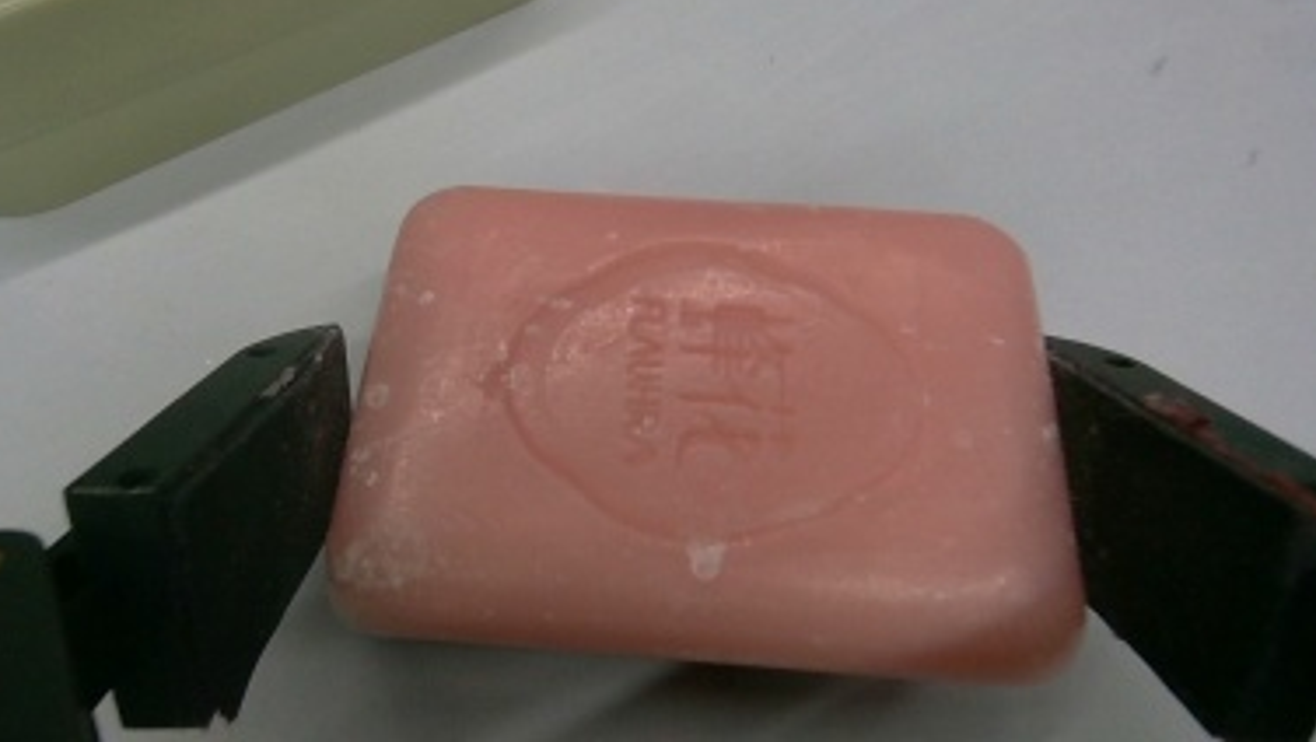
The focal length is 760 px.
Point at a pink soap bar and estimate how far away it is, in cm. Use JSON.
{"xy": [705, 453], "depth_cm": 7.2}
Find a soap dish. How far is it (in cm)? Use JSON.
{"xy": [85, 33], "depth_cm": 10.8}
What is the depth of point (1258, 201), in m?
0.122
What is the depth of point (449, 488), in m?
0.071
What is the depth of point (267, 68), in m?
0.126
